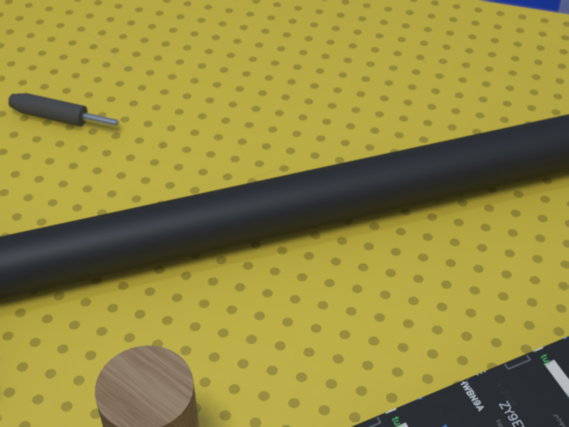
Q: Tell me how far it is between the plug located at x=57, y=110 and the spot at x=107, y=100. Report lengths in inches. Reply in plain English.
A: Taking depth into account, the plug located at x=57, y=110 and the spot at x=107, y=100 are 1.1in apart.
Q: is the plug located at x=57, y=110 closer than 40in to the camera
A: Yes.
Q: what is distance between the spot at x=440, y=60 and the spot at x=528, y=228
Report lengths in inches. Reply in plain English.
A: The distance of the spot at x=440, y=60 from the spot at x=528, y=228 is about 4.5in.
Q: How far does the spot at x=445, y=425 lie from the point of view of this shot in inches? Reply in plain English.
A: Looking through the camera, the spot at x=445, y=425 is about 13.5in away.
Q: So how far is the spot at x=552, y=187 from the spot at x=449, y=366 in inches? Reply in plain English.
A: The spot at x=552, y=187 and the spot at x=449, y=366 sit about 4.3in from each other.
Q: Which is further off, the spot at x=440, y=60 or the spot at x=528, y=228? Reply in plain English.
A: When the spot at x=440, y=60 and the spot at x=528, y=228 are compared by camera distance, the farther is the spot at x=440, y=60.
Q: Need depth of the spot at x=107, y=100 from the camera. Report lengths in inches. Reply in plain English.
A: The depth at the spot at x=107, y=100 is 18.9in.
